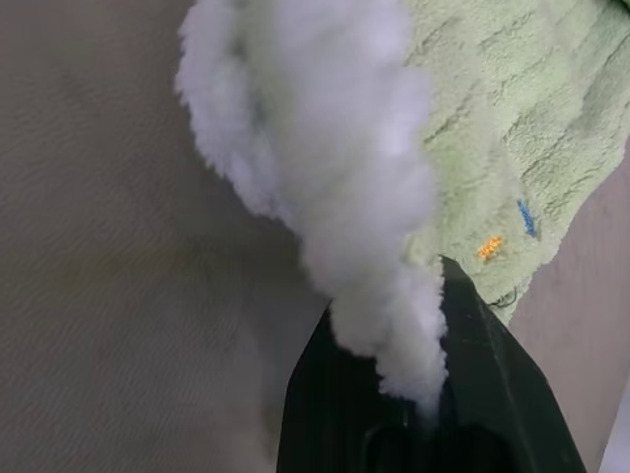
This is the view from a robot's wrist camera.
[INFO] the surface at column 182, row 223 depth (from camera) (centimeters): 9
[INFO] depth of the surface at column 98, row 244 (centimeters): 8
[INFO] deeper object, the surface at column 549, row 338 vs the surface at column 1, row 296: surface at column 549, row 338
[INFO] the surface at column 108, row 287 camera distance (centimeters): 9
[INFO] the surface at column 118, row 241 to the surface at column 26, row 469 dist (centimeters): 4
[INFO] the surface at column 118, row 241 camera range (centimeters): 9
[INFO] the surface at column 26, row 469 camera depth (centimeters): 8
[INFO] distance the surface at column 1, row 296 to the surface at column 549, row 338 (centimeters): 18
